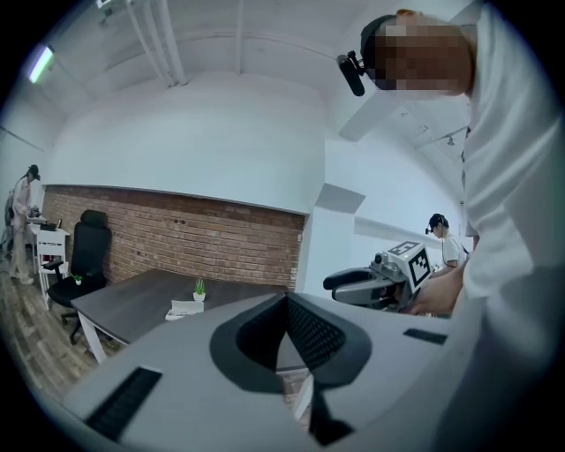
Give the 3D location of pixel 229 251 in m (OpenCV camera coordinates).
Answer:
(-0.450, 0.210, 1.078)

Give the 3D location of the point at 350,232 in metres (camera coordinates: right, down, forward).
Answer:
(0.598, 0.054, 1.097)

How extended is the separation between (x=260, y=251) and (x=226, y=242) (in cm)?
30.4

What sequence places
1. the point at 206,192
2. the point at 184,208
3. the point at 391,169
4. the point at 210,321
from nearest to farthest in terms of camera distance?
the point at 210,321 < the point at 206,192 < the point at 184,208 < the point at 391,169

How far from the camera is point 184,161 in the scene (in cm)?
90.3

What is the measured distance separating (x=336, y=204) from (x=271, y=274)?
2.709 feet

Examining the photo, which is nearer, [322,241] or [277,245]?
[322,241]

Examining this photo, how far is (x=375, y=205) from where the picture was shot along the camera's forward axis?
124.1cm

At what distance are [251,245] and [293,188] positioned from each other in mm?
604

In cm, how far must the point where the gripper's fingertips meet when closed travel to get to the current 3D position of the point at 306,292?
102.2

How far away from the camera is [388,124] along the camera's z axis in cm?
143.2

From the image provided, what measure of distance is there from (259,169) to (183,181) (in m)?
0.637

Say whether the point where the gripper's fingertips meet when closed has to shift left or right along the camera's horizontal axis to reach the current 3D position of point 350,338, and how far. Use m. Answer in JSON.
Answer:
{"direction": "right", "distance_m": 0.023}

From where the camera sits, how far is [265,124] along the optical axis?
1064mm

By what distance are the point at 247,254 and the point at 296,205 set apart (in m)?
0.586

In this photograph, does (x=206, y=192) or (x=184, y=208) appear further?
(x=184, y=208)

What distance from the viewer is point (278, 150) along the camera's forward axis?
1.071m

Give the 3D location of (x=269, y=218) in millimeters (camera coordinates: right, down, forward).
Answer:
(-116, -70, 1165)

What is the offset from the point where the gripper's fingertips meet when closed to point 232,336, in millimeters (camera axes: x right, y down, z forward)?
(-32, -1, -60)

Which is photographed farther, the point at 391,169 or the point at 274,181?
the point at 391,169

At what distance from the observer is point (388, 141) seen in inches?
55.83

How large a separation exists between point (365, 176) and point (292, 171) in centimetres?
63.4

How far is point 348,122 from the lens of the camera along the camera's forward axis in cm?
83.8

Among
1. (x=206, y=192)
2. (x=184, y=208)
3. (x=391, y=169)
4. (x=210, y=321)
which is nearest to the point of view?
(x=210, y=321)

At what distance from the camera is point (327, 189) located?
943mm

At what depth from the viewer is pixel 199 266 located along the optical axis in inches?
39.83

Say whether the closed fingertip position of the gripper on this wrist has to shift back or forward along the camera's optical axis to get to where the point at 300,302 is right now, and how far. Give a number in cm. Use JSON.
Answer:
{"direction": "back", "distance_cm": 1.8}
